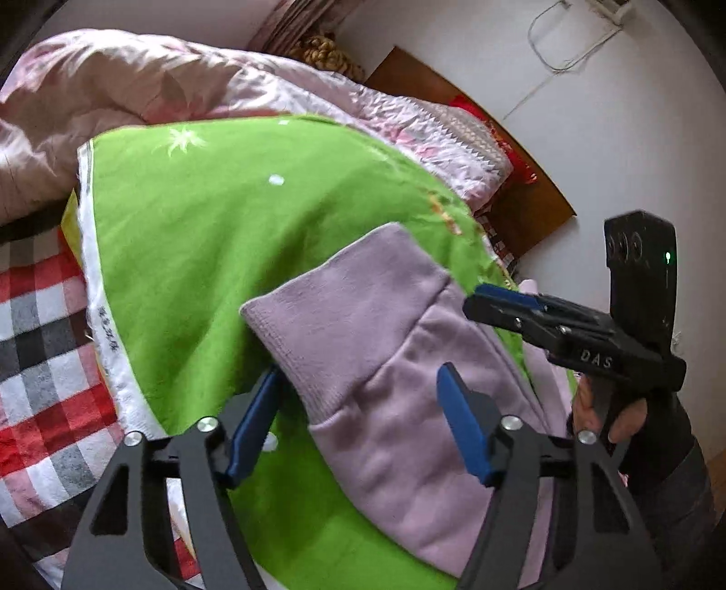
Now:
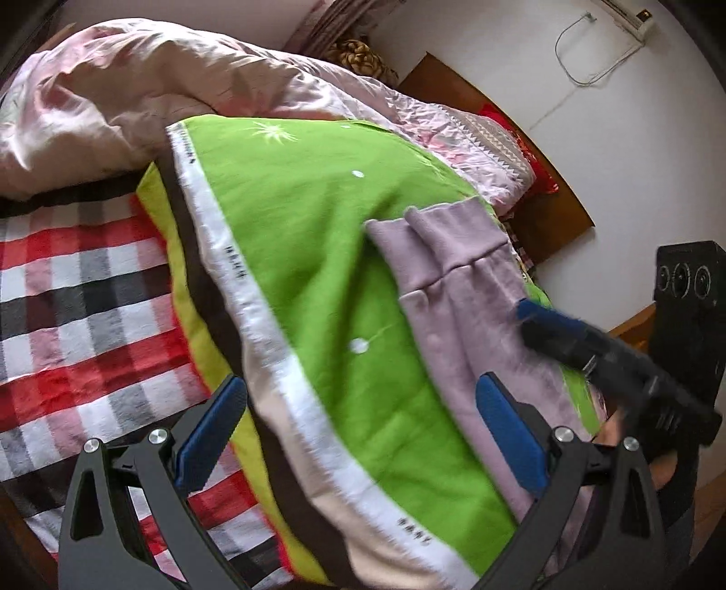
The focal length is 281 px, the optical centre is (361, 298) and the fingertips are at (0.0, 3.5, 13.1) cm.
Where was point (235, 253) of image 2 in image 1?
[106, 316]
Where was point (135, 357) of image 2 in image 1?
[69, 415]
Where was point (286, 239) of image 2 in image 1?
[164, 290]
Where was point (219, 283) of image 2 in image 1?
[98, 355]
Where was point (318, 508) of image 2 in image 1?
out of view
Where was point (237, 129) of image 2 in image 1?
[145, 141]
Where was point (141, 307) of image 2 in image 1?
[68, 359]
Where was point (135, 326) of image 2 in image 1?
[65, 381]
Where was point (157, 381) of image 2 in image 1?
[92, 440]
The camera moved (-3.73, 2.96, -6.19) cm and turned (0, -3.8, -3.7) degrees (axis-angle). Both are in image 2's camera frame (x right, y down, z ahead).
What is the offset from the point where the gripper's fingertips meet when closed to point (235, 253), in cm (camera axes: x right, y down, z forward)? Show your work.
Same point in image 1: (106, 316)
Lens distortion: too large to triangulate
Depth by eye ≈ 16.5 cm
Right of the camera ≈ -8.0 cm
Down from the camera ≈ -2.9 cm
Offset = (right, down, depth) − fingertips = (-8.0, -2.9, 16.5) − (0.0, 3.5, 13.1) = (-8.0, -6.4, 3.4) cm
Is that point where the fingertips would close? no
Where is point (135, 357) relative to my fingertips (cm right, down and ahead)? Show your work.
Same point in image 1: (69, 415)
Lens distortion: too large to triangulate
Depth by eye ≈ 20.1 cm
Right of the camera ≈ -21.7 cm
Down from the camera ≈ 5.7 cm
Offset = (right, down, depth) − fingertips = (-21.7, 5.7, 20.1) − (0.0, 3.5, 13.1) = (-21.7, 2.2, 7.0) cm
Is that point where the fingertips would close? no
